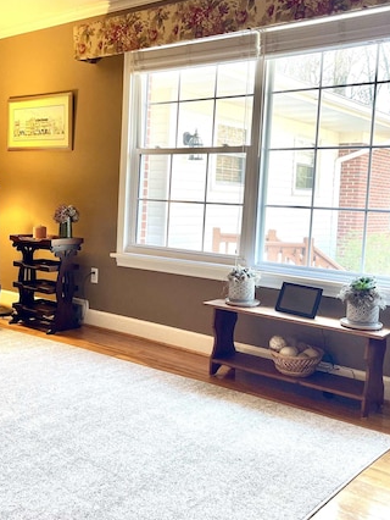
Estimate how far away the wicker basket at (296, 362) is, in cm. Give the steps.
Opposite edges: (270, 358), (322, 355)
Real size ≈ 28.7 cm
Size in pixels = √((322 − 270)² + (358 − 355)²) = 52 px
Focal length ≈ 560 px
Depth = focal length × real size / size in pixels = 560 × 28.7 / 52 = 309.1 cm
